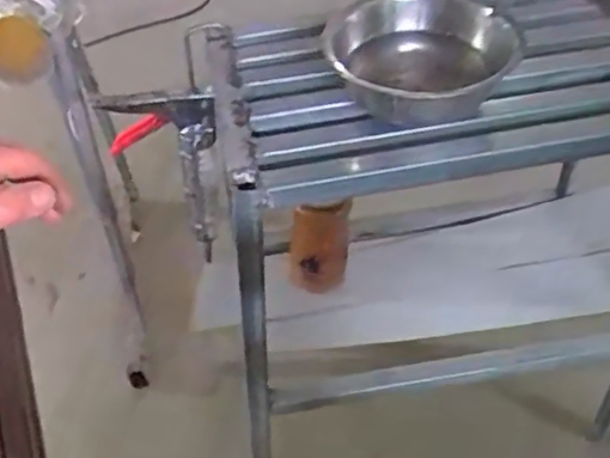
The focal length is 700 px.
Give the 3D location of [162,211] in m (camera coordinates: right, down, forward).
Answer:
(-0.305, -0.038, 1.482)

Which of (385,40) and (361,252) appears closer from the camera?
(385,40)

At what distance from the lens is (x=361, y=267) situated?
1152 mm

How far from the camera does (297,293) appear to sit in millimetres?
1124

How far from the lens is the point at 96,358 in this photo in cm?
150.3

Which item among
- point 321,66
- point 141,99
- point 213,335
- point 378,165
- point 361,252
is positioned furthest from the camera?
point 213,335

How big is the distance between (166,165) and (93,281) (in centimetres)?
31.9

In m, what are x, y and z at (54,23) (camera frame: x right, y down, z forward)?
(-0.378, -0.311, 1.046)

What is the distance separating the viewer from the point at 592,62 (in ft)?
2.821

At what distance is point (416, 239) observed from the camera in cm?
120.9

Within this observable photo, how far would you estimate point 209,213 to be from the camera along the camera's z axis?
3.648 feet

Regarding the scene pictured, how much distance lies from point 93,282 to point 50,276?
0.097 m

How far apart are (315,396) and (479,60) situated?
1.648ft

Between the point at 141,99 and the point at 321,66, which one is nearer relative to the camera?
the point at 321,66

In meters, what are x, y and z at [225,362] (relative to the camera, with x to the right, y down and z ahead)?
(-0.157, 0.265, 1.371)

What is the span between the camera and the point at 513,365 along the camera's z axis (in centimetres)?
102.4

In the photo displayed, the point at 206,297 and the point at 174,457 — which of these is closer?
the point at 206,297

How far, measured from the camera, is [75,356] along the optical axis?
1.516 meters

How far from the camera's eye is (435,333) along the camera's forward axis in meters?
1.120

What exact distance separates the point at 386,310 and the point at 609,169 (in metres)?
0.454

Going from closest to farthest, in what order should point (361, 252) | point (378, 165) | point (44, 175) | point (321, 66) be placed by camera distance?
point (44, 175)
point (378, 165)
point (321, 66)
point (361, 252)

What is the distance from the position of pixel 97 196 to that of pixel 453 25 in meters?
0.703

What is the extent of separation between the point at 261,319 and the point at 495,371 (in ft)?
1.228
